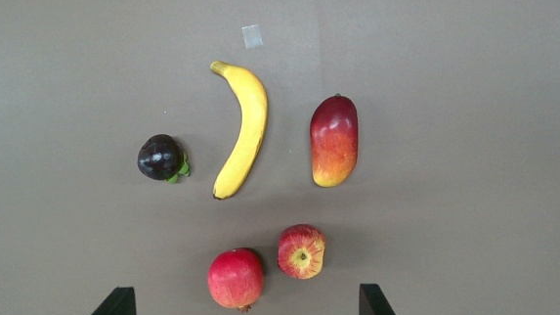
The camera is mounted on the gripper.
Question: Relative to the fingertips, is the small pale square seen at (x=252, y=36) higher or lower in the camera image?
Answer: higher

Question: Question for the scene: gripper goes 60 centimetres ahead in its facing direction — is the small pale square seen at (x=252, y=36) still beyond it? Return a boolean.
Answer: false

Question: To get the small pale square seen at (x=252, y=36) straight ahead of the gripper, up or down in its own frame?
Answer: up

